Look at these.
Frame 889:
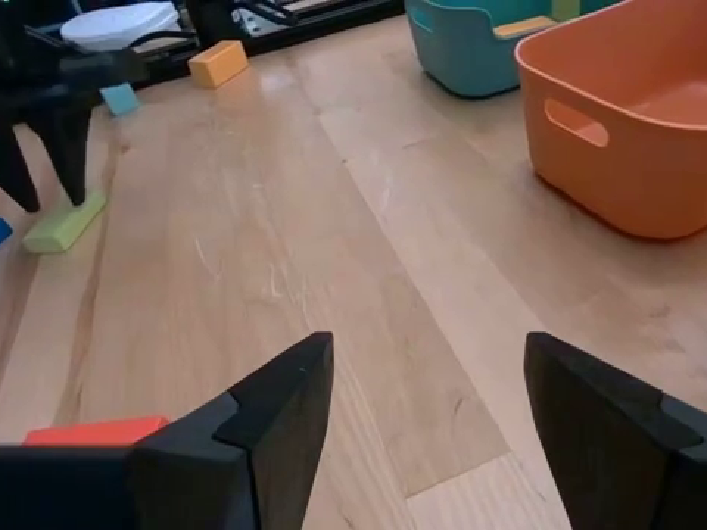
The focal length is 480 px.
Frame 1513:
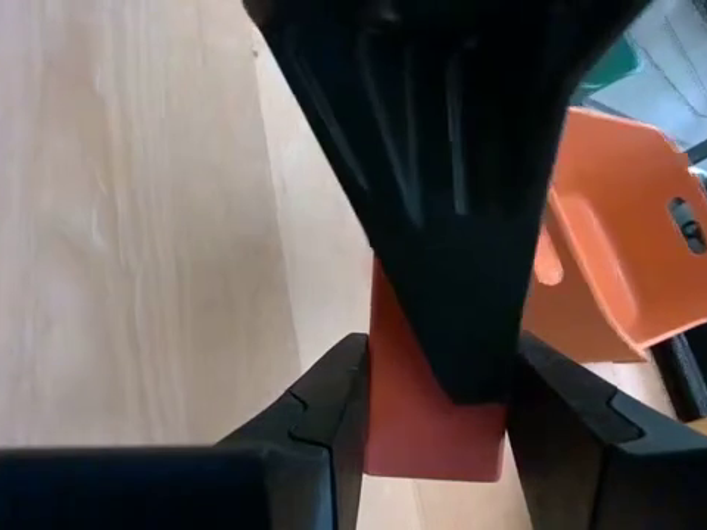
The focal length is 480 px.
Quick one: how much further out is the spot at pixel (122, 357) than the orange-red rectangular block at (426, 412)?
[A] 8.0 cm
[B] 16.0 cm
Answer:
[A] 8.0 cm
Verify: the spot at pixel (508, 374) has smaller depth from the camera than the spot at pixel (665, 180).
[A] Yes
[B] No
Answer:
[A] Yes
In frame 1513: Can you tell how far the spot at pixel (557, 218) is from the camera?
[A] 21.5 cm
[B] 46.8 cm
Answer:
[A] 21.5 cm
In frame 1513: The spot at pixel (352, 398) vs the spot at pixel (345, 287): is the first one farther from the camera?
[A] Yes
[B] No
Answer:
[B] No
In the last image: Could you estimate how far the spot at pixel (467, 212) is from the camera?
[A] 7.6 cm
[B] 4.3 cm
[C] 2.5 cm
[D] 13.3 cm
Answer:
[A] 7.6 cm
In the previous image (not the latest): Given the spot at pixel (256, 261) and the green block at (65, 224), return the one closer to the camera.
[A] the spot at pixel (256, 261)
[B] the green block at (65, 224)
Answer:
[A] the spot at pixel (256, 261)
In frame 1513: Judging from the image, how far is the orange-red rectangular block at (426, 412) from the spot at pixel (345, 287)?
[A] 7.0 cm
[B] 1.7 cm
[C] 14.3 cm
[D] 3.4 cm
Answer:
[C] 14.3 cm
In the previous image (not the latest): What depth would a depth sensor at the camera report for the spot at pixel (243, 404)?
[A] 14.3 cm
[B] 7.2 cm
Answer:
[B] 7.2 cm
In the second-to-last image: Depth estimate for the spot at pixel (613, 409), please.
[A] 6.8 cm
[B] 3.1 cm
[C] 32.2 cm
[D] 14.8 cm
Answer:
[A] 6.8 cm
